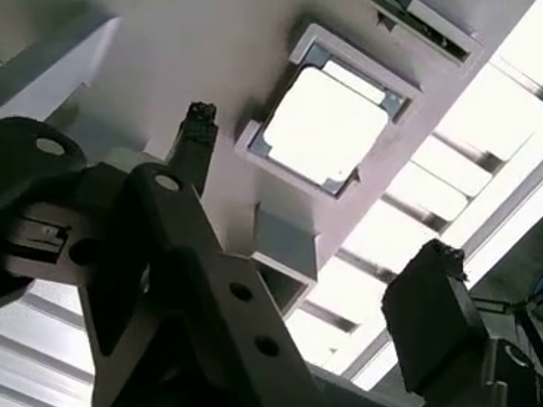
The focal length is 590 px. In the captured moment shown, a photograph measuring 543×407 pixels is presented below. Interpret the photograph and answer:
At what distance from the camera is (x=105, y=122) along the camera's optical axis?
27.0 cm

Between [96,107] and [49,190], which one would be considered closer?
[49,190]

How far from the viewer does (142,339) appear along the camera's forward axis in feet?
0.308

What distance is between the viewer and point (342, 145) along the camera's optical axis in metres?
0.257

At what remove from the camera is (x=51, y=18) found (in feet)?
0.817

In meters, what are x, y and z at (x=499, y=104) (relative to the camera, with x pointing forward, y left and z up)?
(0.270, -0.104, 0.045)

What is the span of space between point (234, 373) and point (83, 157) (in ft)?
0.172

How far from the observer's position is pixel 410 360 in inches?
5.18

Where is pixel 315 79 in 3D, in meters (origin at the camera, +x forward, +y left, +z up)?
(0.244, -0.018, 0.050)

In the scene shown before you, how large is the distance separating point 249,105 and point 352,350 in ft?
0.530

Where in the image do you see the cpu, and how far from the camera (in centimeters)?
(321, 129), 25.4 centimeters

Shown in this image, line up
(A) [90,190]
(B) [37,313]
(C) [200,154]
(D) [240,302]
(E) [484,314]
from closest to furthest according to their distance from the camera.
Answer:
(D) [240,302] < (A) [90,190] < (C) [200,154] < (B) [37,313] < (E) [484,314]

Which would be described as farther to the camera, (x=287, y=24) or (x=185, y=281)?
(x=287, y=24)

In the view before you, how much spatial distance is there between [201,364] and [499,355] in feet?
0.206

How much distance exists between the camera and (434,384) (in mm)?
125

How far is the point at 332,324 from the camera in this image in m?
0.336

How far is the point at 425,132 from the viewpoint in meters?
0.270

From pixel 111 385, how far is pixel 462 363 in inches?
2.78
